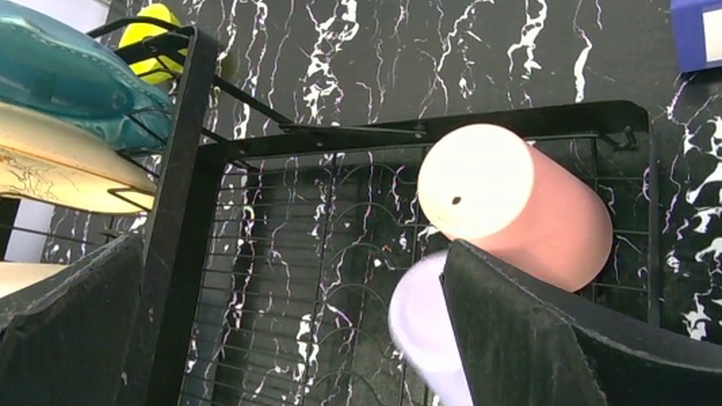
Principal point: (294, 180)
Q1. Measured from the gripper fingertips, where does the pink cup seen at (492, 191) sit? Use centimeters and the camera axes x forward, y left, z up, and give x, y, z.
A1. 11.0, -9.9, 1.4

